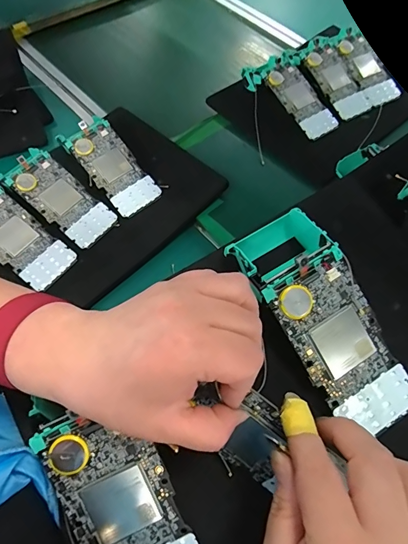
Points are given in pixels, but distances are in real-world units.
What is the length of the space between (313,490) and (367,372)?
121 mm

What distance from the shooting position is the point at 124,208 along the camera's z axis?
505 mm

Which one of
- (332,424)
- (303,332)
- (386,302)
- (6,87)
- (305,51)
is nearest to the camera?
(332,424)

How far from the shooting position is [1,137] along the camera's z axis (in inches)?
22.01

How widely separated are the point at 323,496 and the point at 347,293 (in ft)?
0.472

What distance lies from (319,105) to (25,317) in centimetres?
55.6

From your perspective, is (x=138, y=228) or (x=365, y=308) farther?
(x=138, y=228)

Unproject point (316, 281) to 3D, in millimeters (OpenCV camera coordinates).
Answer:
(83, 7, 272)

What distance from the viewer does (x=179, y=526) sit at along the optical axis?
244mm

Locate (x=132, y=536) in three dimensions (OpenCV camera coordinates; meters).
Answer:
(-0.047, 0.172, 0.240)

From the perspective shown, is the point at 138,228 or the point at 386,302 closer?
the point at 386,302

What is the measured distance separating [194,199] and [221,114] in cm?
19.5

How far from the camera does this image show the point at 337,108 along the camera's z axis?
1.969 feet

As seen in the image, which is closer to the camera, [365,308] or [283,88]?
[365,308]

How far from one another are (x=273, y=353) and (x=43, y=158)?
405mm

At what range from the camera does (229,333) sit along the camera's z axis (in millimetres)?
191

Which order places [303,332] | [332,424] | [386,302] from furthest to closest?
[386,302] → [303,332] → [332,424]

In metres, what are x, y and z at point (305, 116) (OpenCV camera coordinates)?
(0.159, -0.244, 0.580)

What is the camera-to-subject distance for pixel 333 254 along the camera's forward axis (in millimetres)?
275

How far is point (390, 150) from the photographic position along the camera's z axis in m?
0.458

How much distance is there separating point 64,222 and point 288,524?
0.415 m

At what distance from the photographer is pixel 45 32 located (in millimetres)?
739

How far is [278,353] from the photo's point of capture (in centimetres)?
27.9
